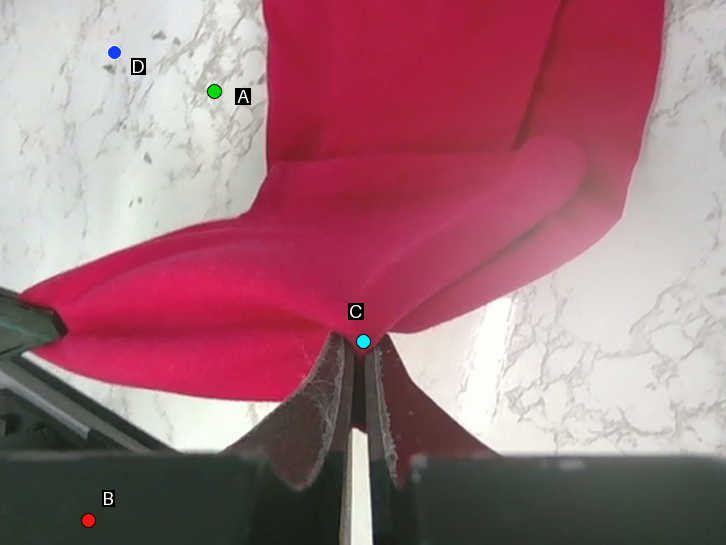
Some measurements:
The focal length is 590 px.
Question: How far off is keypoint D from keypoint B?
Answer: 51.3 centimeters

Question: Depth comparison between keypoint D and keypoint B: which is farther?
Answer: Keypoint D

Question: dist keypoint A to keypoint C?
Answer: 33.0 centimeters

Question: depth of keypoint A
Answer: 41.3 centimeters

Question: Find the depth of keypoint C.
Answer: 13.5 centimeters

